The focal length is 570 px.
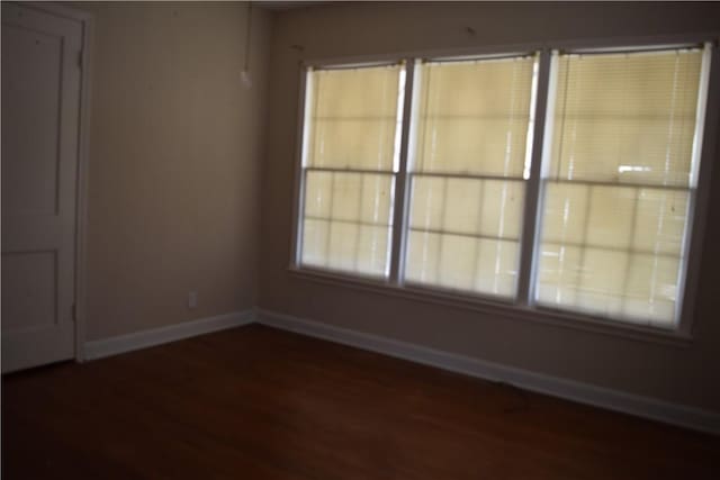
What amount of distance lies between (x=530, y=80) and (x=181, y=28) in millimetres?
2619

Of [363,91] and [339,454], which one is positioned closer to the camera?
[339,454]

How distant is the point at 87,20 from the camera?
3762 mm

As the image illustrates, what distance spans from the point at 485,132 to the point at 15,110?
10.0 ft

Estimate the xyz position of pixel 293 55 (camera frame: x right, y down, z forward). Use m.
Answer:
(-0.59, -1.62, 5.05)

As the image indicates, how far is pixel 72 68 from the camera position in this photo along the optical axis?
3.73 meters

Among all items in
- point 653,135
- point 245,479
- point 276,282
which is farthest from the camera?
point 276,282

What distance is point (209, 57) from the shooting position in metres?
4.63

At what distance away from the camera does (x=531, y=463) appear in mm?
2941

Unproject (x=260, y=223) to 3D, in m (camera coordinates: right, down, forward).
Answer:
(-0.92, -0.16, 5.34)

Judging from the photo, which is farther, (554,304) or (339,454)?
(554,304)

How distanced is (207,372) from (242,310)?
4.33ft

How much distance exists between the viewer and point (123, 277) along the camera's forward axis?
4.22 m

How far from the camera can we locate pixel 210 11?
4590 millimetres

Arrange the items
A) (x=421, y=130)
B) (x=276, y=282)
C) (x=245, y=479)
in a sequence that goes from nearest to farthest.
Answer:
(x=245, y=479) → (x=421, y=130) → (x=276, y=282)

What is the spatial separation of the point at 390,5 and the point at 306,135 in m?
1.28

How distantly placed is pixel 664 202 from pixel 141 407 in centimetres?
338

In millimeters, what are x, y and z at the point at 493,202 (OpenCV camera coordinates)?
(955, -266, 4117)

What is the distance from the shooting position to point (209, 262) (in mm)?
4902

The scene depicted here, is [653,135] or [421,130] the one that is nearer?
[653,135]

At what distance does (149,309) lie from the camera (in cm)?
444

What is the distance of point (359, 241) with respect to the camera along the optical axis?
4781mm

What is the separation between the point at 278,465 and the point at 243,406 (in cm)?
76
